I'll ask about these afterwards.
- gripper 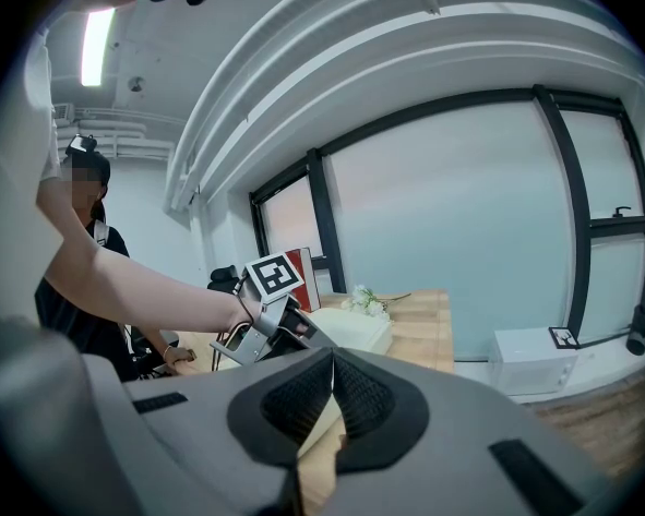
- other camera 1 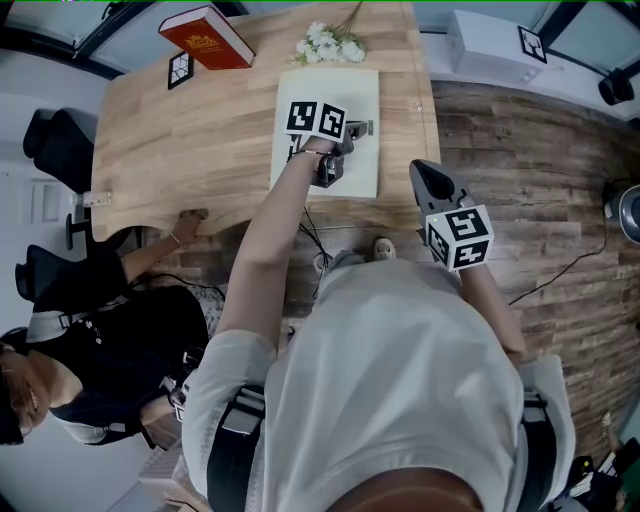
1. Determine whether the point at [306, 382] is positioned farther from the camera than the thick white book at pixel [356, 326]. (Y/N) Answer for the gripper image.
N
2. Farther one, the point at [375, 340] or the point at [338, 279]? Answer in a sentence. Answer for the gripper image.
It's the point at [338, 279].
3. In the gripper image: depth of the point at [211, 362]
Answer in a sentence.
The camera is 373 millimetres from the point at [211, 362].
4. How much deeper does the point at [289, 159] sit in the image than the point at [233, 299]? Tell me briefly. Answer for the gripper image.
Looks like 1031 millimetres.
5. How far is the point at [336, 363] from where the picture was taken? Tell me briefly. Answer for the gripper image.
93 millimetres or so.
